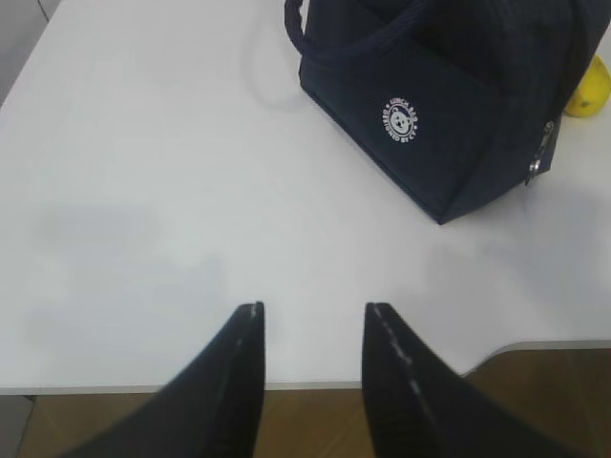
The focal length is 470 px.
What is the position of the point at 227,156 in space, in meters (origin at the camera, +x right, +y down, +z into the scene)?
(-0.067, -0.048, 0.403)

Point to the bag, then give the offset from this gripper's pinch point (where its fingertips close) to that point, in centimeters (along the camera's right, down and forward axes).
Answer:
[449, 106], offset (8.5, -10.1, 17.0)

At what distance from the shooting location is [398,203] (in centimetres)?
36.6

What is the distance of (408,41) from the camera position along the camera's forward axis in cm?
29.0

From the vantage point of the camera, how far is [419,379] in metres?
0.08

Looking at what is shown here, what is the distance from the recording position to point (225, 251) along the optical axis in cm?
34.3

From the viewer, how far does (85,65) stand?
49.0 centimetres

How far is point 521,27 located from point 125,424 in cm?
25.3

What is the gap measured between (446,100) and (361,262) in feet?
0.40

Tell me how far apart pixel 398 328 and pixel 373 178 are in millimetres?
289

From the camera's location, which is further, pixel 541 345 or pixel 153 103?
pixel 153 103

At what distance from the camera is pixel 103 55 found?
0.50 meters

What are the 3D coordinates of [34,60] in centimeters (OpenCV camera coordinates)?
(-28.4, -16.0, 49.7)

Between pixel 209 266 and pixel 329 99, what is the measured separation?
0.17m

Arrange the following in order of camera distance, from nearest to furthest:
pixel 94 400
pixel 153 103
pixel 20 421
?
1. pixel 94 400
2. pixel 153 103
3. pixel 20 421

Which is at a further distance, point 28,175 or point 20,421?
point 20,421

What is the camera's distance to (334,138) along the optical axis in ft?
1.35

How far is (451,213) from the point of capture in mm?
336

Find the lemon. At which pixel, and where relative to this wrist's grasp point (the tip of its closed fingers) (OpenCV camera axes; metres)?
(591, 91), offset (0.234, -0.137, 0.273)
